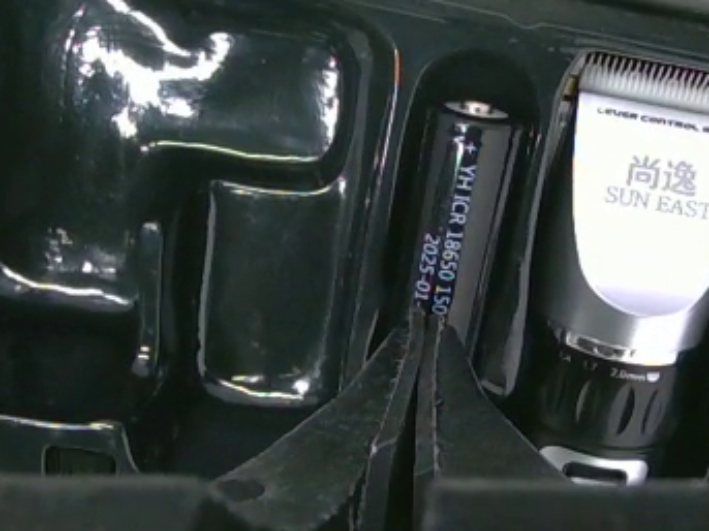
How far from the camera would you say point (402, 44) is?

14.2 cm

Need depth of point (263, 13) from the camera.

17.5 cm

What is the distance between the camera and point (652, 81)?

15.4 cm

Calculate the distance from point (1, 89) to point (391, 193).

9.5 cm

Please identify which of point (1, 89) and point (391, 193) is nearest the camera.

Point (391, 193)

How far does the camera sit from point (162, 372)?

18.7 cm

